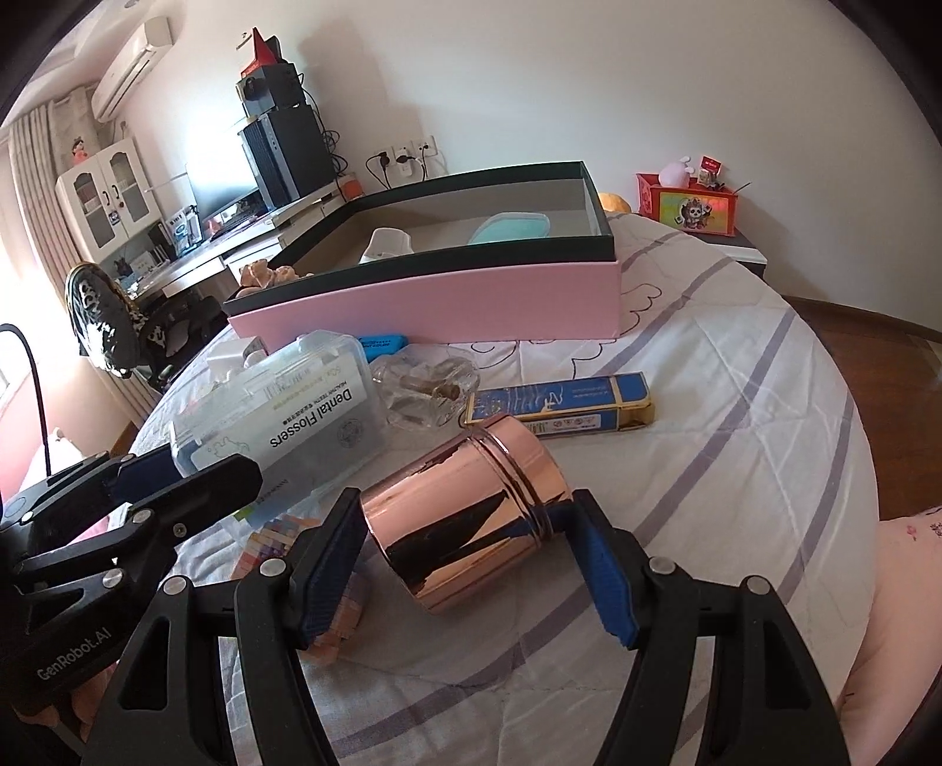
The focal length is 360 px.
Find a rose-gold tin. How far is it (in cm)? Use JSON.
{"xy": [459, 514], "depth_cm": 9.4}
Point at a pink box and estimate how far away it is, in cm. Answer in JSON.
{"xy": [537, 301], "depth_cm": 18.1}
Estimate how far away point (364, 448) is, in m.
0.15
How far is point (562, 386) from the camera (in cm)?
14.9
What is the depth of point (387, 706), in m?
0.08
